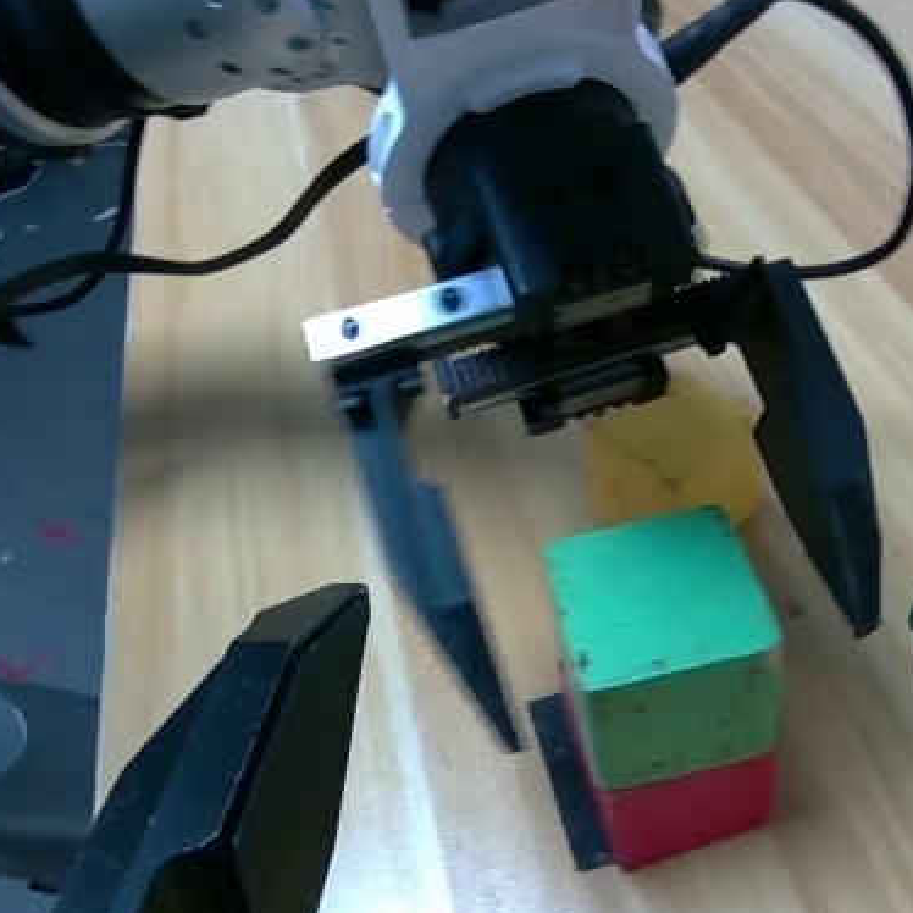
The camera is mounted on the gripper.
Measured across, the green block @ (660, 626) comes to 4.2 cm.
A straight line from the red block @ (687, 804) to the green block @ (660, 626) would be 5.0 cm long.
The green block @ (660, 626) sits 19.3 cm from the camera.
